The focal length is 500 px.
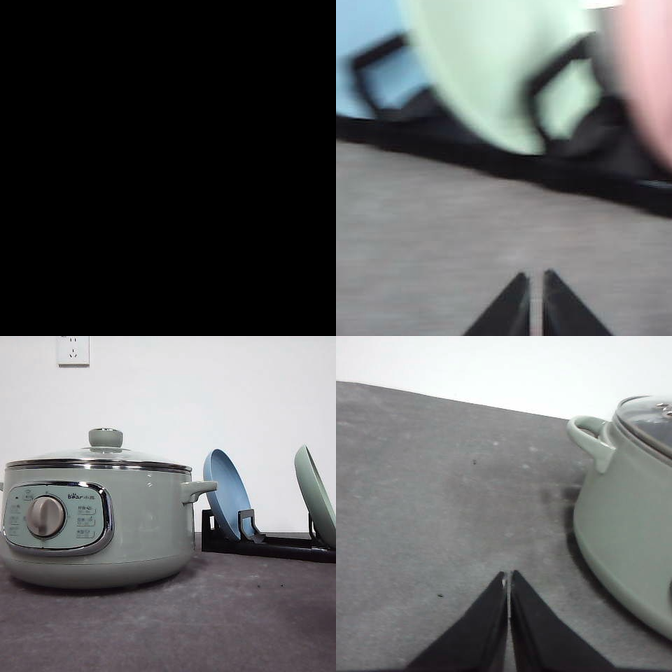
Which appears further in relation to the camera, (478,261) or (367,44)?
(367,44)

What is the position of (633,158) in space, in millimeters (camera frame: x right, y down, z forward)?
(96, -7, 362)

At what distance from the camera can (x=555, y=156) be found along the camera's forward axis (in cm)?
34.7

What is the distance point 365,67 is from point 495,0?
0.122 meters

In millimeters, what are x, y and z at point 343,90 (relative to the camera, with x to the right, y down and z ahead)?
(-136, -66, 434)

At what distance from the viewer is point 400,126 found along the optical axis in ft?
1.404

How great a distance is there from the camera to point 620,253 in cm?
29.1

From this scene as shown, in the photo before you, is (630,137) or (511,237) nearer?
(511,237)

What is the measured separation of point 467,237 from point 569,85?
0.516ft

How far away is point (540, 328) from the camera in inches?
9.97

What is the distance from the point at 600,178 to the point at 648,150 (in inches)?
2.38

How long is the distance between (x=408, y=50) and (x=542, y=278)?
0.290m

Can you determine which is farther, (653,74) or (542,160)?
(542,160)

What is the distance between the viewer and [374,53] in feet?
1.377

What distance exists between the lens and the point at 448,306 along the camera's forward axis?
10.89 inches

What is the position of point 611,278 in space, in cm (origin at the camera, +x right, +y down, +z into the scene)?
(6.0, 6.2, 27.6)

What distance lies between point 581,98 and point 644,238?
0.151m

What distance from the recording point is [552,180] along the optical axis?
352 millimetres

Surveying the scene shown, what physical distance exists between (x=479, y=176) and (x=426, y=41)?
0.396 feet

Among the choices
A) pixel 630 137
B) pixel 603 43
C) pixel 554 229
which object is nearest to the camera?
pixel 554 229

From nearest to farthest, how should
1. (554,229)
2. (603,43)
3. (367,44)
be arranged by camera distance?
(554,229)
(367,44)
(603,43)

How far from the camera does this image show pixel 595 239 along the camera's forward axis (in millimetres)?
305

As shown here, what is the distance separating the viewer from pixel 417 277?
30.0cm
